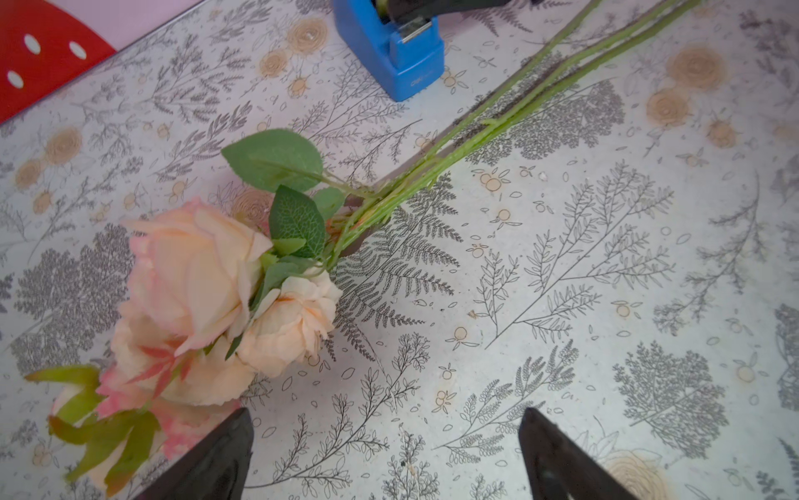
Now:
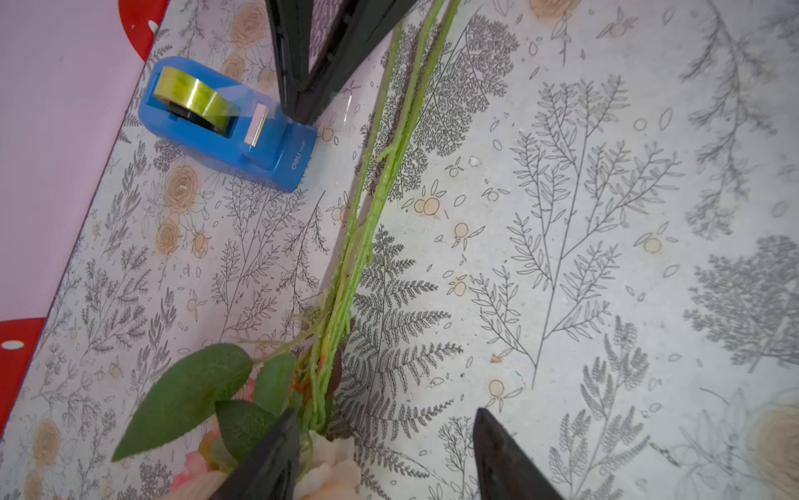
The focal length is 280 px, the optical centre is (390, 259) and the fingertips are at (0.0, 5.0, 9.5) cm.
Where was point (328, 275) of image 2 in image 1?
[386, 179]
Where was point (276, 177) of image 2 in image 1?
[396, 80]
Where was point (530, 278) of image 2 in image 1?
[531, 278]
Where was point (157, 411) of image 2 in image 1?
[251, 152]
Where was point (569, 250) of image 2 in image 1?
[568, 278]
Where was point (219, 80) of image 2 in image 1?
out of view
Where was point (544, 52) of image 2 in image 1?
[636, 139]
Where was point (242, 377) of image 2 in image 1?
[308, 183]
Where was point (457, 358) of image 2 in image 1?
[446, 297]
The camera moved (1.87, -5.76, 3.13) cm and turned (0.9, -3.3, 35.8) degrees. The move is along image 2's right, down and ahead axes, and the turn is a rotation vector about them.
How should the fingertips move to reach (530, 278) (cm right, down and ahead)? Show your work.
In image 1: (531, 278)
Lens distortion: small
With the camera's turn undone = (531, 278) rotated by (-0.9, 3.3, -35.8) degrees = (536, 189)
Disparity in y = 189 - 278 = -89 px
Pixels from centre = 189 - 259 = -70 px
Depth = (focal length * move down - pixels from centre * move ahead) / disparity = (280 * (-5.76) - (-70) * 3.13) / (-89) = (-1612.8 - (-219.1)) / (-89) = -1393.7 / (-89) = 15.7 cm
Right of the camera = (x - centre x) * depth / focal length = (530 - 390) * 15.7 / 280 = 7.8 cm
Down from the camera = (y - centre y) * depth / focal length = (278 - 259) * 15.7 / 280 = 1.1 cm
Offset = (right, down, depth) - fingertips = (7.8, 1.1, 15.7) - (0.0, 5.0, 9.5) = (7.8, -3.9, 6.2) cm
Between the fingers? no
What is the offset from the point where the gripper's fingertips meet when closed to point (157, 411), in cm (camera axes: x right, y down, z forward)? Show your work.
In image 1: (251, 152)
Lens distortion: small, but non-square pixels can throw off triangulation
Depth by eye ≈ 11.3 cm
Right of the camera ≈ -9.4 cm
Down from the camera ≈ 5.7 cm
Offset = (right, down, depth) - fingertips = (-9.4, 5.7, 11.3) - (0.0, 5.0, 9.5) = (-9.4, 0.7, 1.8) cm
Between the fingers? no
